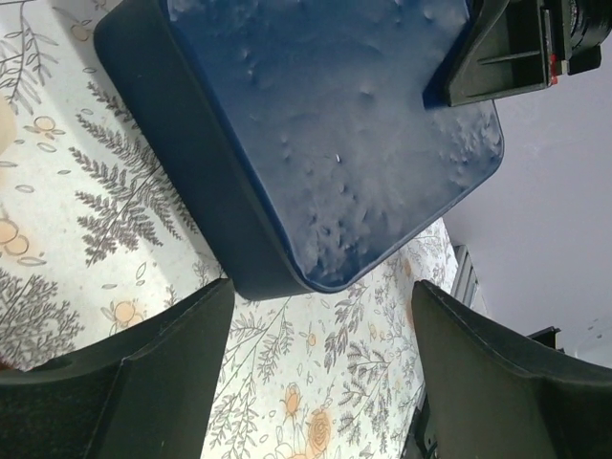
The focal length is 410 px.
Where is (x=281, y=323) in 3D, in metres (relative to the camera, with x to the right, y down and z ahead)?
(-0.016, 0.065, 0.284)

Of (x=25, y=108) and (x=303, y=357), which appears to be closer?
(x=25, y=108)

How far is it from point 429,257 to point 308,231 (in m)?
0.389

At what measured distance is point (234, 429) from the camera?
23.3 centimetres

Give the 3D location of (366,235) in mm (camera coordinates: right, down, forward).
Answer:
(36, 4, 240)

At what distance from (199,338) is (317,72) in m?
0.160

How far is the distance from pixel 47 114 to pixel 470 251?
0.692 m

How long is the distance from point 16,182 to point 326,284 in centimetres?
14.8

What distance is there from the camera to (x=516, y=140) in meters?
0.626

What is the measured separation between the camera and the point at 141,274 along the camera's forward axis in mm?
208

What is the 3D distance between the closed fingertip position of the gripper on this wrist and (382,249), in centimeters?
10.6

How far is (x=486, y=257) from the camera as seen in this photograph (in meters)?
0.727

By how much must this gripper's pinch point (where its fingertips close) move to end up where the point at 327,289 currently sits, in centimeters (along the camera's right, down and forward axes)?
(0.6, 1.3, 7.8)

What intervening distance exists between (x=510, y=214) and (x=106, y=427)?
72.3 centimetres

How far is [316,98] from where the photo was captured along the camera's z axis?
0.718ft

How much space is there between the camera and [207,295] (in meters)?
0.123

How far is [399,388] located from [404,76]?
0.301 m

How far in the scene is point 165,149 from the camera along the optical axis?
0.225 m

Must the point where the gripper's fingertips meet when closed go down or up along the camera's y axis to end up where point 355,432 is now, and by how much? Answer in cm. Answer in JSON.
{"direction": "down", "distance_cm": 14.4}

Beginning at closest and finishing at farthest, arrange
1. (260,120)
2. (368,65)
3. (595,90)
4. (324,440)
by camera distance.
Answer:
(260,120)
(368,65)
(324,440)
(595,90)

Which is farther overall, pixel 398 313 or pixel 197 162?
pixel 398 313

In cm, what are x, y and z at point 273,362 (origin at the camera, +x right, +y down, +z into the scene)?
(-2.1, 8.7, 26.9)

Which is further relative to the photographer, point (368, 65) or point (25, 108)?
point (368, 65)

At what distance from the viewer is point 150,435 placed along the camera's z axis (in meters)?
0.081

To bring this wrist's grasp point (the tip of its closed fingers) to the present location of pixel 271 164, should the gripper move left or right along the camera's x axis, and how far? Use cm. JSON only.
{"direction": "left", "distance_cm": 2.3}

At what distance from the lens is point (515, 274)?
2.357 ft

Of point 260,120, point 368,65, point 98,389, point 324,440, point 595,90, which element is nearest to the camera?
point 98,389
